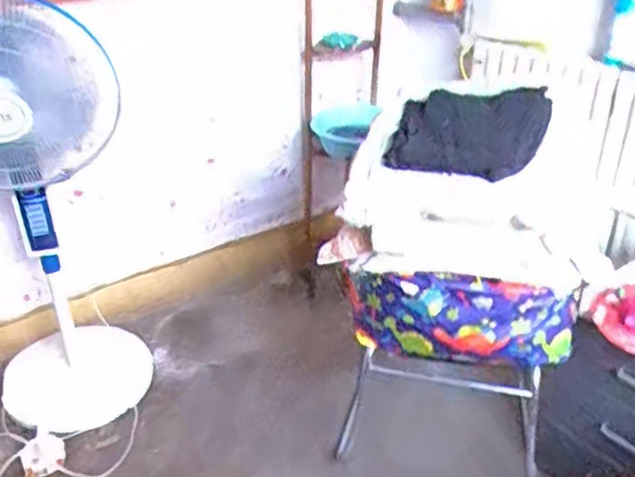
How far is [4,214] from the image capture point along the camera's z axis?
1697 millimetres

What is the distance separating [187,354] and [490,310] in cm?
112.9

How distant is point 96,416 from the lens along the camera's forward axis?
197.1 cm

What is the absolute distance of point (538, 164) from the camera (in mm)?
2170

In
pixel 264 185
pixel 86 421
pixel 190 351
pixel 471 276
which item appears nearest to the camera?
pixel 471 276

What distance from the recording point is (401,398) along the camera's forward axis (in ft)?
5.94

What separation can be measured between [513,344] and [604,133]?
3.281ft

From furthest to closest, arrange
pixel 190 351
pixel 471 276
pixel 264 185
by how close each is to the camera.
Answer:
pixel 264 185
pixel 190 351
pixel 471 276

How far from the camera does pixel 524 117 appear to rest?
144.0 centimetres

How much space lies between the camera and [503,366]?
4.927ft

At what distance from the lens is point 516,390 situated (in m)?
1.61

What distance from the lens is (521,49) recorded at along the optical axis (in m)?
2.39

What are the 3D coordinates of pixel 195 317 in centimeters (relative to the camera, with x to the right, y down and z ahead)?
(-43.2, 28.0, 236.4)

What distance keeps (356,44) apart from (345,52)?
100 millimetres

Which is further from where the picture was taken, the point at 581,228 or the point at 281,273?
the point at 281,273

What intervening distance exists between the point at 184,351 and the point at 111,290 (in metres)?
0.36

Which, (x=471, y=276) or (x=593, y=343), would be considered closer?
(x=471, y=276)

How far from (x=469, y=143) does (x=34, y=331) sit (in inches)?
56.00

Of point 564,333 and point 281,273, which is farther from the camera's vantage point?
point 281,273

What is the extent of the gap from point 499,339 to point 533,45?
1.27 meters

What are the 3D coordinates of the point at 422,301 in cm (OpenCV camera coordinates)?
(22.6, 13.6, 143.8)

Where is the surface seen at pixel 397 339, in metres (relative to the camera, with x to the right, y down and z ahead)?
(0.186, 0.234, 1.551)

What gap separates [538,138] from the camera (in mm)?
1415
